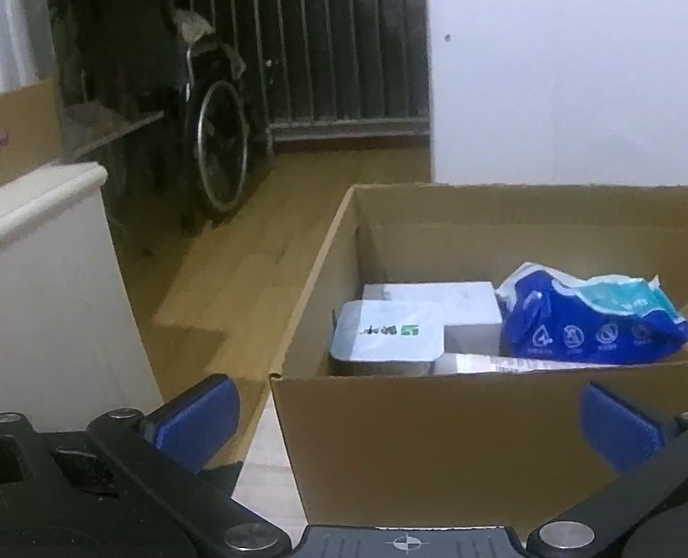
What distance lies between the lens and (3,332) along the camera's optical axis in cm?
47.8

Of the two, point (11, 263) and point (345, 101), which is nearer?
point (11, 263)

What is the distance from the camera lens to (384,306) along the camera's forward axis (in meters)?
0.32

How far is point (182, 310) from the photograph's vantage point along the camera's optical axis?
1.41 meters

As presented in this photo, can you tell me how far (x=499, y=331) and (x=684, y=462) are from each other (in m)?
0.27

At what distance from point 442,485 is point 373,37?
2.27 m

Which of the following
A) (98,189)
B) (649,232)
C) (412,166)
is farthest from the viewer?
(412,166)

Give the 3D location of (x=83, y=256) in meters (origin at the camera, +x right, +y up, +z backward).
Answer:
(-0.320, 0.024, -0.594)

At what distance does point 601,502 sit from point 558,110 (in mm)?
825

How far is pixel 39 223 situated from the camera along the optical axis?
0.51 m

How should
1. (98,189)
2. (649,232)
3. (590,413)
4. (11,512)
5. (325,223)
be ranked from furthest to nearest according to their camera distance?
(325,223), (98,189), (649,232), (590,413), (11,512)

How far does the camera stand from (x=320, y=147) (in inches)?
96.28

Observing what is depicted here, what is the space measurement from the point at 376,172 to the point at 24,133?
169.6 cm

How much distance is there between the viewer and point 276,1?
2147 mm

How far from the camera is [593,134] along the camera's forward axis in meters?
0.77

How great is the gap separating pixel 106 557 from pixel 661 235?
40.5cm

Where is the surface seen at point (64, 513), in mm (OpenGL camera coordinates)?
(-41, -33, -63)

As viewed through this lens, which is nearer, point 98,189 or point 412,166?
point 98,189

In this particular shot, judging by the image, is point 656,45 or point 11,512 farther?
point 656,45

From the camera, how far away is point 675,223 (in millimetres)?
343

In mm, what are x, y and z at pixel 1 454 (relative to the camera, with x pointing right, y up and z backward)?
(-65, -32, -80)

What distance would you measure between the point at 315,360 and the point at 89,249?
1.544ft

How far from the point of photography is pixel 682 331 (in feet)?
0.98
